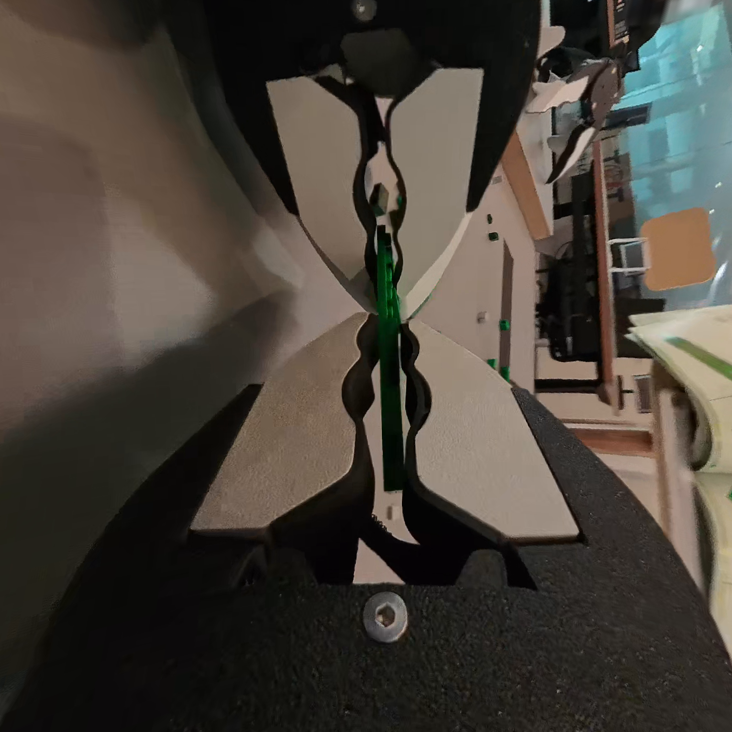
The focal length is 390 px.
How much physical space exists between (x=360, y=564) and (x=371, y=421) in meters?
0.08

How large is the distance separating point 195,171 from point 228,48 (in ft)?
0.14

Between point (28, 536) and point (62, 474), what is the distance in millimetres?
15

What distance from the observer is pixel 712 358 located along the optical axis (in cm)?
32.7

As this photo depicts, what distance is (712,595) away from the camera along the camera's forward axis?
0.979ft

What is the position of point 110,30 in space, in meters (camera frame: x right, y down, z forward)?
(-0.077, -0.102, 0.118)

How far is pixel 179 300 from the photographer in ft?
0.44

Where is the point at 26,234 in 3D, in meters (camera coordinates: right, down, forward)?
(-0.085, -0.034, 0.102)

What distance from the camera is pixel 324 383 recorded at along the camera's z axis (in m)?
0.10

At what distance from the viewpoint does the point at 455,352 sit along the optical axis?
0.10 meters

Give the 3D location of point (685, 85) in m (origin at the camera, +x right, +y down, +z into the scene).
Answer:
(3.364, -2.937, 3.713)

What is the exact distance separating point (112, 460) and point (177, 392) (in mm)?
27

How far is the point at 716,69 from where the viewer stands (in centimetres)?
357.2

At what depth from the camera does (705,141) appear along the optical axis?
349.2 cm

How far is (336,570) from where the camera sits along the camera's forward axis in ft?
0.60

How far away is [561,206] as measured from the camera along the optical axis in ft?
6.77

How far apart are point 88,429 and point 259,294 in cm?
7.5

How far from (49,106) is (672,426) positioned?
1.516ft
